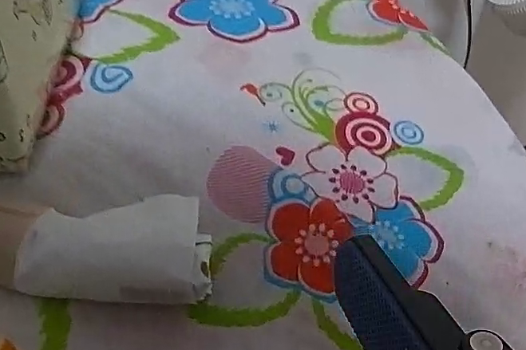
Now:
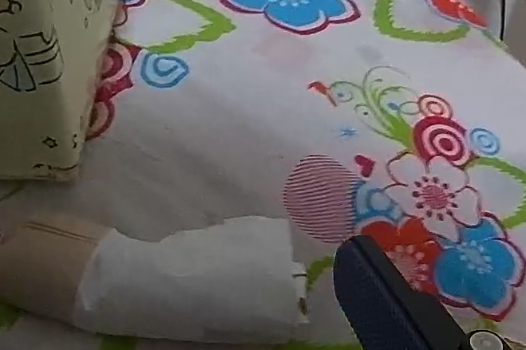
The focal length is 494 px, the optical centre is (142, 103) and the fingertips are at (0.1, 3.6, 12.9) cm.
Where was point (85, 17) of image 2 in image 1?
[33, 30]
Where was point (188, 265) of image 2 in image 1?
[111, 237]
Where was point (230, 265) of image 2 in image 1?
[146, 235]
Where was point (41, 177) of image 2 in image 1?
out of view
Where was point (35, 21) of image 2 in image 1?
out of view
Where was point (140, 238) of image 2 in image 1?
[73, 215]
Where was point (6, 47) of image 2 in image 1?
out of view
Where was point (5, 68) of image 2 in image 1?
out of view
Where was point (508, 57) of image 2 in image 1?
[445, 57]
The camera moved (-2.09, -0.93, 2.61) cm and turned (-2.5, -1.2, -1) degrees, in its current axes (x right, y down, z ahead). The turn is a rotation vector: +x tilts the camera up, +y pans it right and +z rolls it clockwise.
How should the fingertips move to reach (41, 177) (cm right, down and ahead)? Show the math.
Same point in image 1: out of view, so can't triangulate
Depth by eye: about 17.4 cm
Right of the camera: about -3.7 cm
Down from the camera: about 2.7 cm
Offset = (right, down, depth) - fingertips = (-3.7, 2.7, 17.4) - (0.1, 3.6, 12.9) = (-3.8, -0.9, 4.5) cm
Would closing now pinch that exact spot? no
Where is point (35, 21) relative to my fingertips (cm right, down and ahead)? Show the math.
Same point in image 1: out of view, so can't triangulate
Depth by eye: about 13.4 cm
Right of the camera = (x - centre x) * depth / focal length = (35 - 142) * 13.4 / 494 = -2.9 cm
Down from the camera = (y - centre y) * depth / focal length = (21 - 103) * 13.4 / 494 = -2.2 cm
Offset = (right, down, depth) - fingertips = (-2.9, -2.2, 13.4) - (0.1, 3.6, 12.9) = (-3.0, -5.8, 0.5) cm
Would closing now pinch that exact spot? no
